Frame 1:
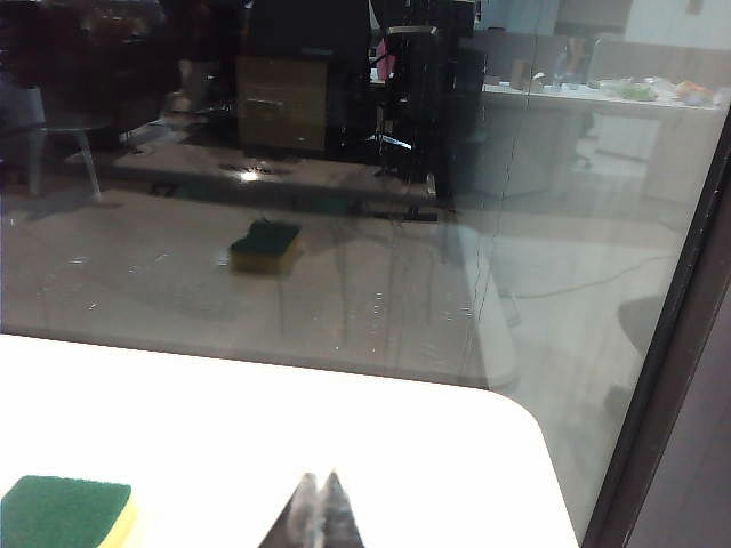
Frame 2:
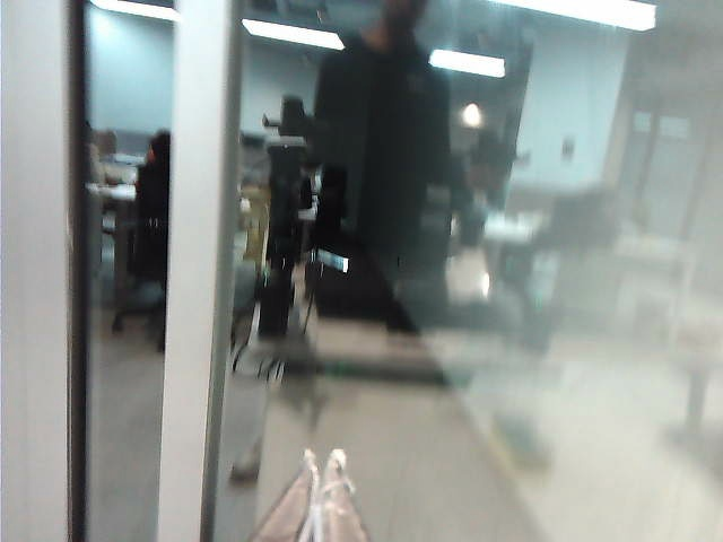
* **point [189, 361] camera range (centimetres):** 41.4
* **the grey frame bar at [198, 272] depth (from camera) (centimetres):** 39.8
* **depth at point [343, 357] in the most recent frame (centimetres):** 106.9
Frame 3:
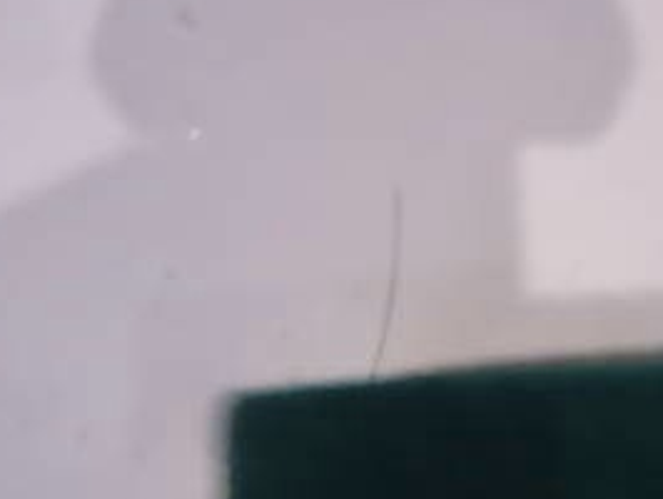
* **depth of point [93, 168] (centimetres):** 19.9
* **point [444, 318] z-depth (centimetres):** 16.2
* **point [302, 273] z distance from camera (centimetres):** 17.5
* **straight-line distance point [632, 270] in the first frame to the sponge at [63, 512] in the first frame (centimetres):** 45.3
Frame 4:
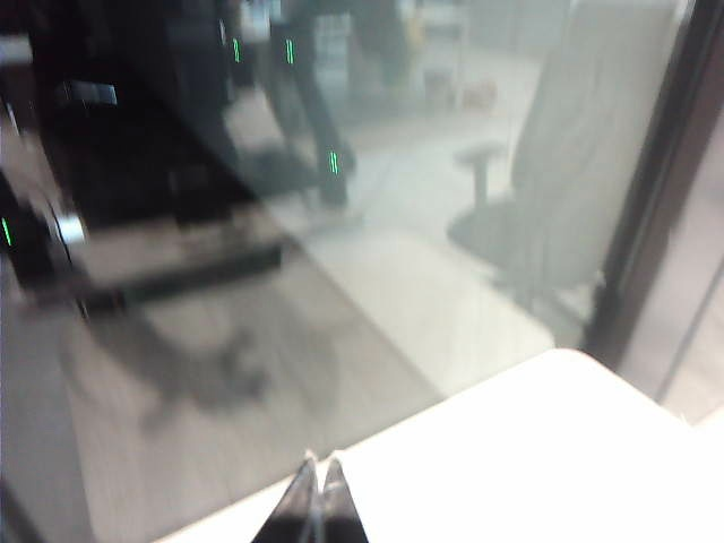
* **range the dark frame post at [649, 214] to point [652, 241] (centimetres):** 4.4
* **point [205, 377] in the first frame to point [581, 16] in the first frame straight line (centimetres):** 42.2
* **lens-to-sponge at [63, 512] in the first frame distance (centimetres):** 29.2
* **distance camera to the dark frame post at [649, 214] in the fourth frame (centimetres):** 80.0
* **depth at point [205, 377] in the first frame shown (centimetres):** 46.2
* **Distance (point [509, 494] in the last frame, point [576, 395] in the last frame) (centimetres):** 21.7
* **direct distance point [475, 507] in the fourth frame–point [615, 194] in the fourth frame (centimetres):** 50.8
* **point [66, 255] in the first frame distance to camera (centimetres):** 46.0
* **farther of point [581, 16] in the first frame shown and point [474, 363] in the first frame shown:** point [474, 363] in the first frame shown
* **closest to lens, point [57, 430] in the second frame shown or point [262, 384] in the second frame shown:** point [57, 430] in the second frame shown
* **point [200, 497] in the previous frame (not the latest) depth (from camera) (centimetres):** 17.3
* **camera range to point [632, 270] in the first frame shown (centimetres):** 45.5
